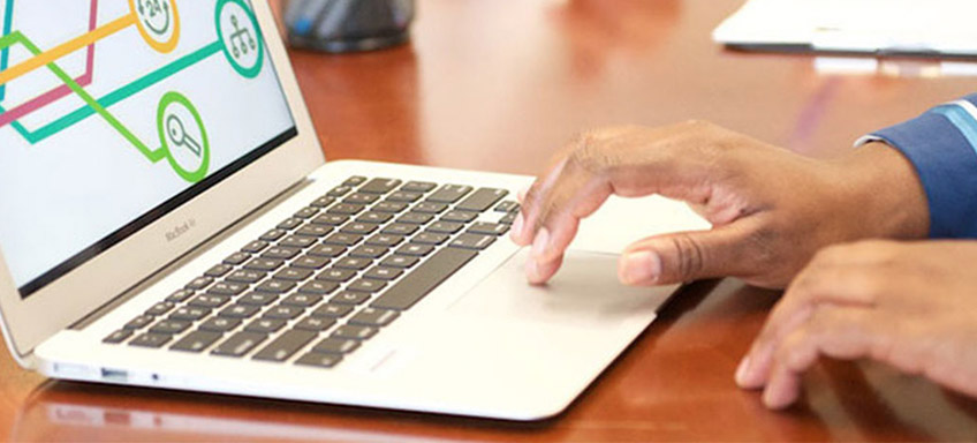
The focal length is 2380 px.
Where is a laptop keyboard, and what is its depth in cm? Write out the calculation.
Position in the image: (327, 273)
Opposite edges: (110, 343), (510, 201)
Size in pixels = √((510 - 110)² + (343 - 201)²) = 424 px
Physical size ≈ 20.0 cm
Depth = focal length · physical size / size in pixels = 2380 · 20.0 / 424 = 112.3 cm
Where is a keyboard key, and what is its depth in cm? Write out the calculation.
Position in the image: (424, 278)
Opposite edges: (375, 307), (472, 250)
Size in pixels = √((472 - 375)² + (307 - 250)²) = 113 px
Physical size ≈ 5.3 cm
Depth = focal length · physical size / size in pixels = 2380 · 5.3 / 113 = 111.6 cm
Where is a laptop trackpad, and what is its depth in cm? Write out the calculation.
Position in the image: (562, 293)
Opposite edges: (452, 305), (673, 291)
Size in pixels = √((673 - 452)² + (305 - 291)²) = 221 px
Physical size ≈ 10.2 cm
Depth = focal length · physical size / size in pixels = 2380 · 10.2 / 221 = 109.8 cm
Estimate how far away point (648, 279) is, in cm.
107.9
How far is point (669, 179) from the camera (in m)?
1.101
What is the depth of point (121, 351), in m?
1.056
